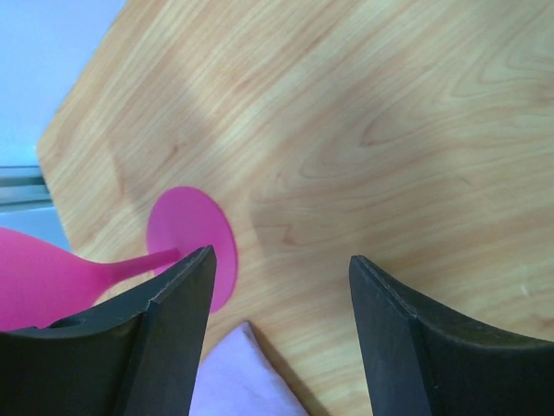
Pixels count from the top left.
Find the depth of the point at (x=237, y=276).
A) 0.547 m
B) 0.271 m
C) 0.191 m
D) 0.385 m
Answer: C) 0.191 m
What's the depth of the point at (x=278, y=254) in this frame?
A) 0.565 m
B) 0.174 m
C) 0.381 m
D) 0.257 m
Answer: B) 0.174 m
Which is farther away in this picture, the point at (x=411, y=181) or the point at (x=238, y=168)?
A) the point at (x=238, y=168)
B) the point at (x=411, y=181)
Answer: A) the point at (x=238, y=168)
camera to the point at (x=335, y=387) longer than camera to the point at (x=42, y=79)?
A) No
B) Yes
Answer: A) No
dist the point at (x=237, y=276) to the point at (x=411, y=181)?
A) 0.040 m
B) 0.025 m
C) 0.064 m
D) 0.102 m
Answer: D) 0.102 m
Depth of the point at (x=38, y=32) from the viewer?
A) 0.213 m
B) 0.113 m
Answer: A) 0.213 m
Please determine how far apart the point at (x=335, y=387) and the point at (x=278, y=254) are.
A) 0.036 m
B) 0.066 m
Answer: B) 0.066 m
